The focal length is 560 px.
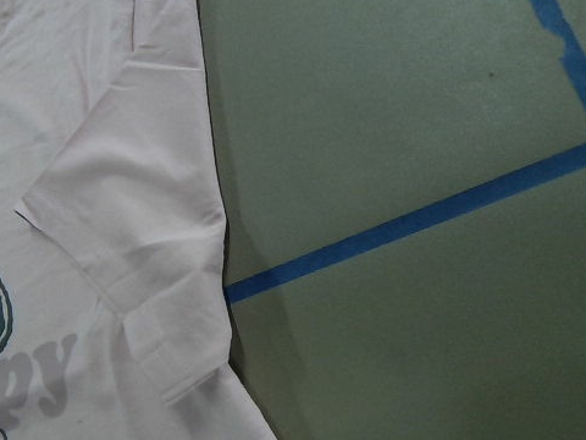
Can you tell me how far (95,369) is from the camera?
0.321 metres

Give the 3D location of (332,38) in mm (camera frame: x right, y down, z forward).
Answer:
(21, -97, 303)

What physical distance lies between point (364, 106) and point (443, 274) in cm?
9.3

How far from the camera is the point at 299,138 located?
0.985 ft

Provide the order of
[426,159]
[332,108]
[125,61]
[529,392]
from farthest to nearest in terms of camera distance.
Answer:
1. [125,61]
2. [332,108]
3. [426,159]
4. [529,392]

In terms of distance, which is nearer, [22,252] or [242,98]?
[242,98]

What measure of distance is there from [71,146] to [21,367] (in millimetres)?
140

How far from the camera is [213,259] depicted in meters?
0.298

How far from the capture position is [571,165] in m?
0.253

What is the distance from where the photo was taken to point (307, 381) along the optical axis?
28.0 centimetres

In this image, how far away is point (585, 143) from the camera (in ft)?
0.829

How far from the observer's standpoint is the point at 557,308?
24.7 cm

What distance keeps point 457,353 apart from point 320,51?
16.8cm

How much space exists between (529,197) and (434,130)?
5.4 cm

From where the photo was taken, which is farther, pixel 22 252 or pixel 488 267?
pixel 22 252

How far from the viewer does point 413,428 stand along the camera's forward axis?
260 millimetres

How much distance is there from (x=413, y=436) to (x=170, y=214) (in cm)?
16.8

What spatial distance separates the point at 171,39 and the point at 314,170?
0.123 metres

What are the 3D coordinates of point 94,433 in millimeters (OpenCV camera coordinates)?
(-112, 120, 316)

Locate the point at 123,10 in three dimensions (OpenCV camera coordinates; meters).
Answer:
(-0.107, -0.133, 0.354)

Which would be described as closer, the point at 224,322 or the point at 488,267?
the point at 488,267

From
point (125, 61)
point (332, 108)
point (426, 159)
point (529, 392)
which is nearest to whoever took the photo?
point (529, 392)

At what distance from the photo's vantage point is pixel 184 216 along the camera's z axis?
12.21 inches
